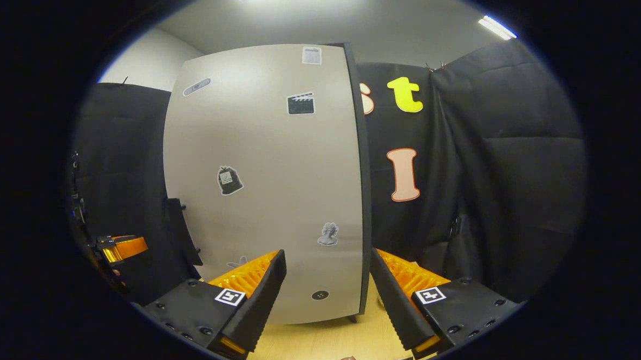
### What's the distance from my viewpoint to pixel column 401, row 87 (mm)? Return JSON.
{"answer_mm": 768}

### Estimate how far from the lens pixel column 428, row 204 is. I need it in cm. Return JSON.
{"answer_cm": 78.3}

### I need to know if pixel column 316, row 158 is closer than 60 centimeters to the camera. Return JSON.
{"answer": true}

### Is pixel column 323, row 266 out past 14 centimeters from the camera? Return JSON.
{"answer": true}

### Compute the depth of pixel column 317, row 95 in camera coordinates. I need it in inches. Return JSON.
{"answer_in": 9.8}

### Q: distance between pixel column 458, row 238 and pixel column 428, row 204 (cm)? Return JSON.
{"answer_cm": 28.0}

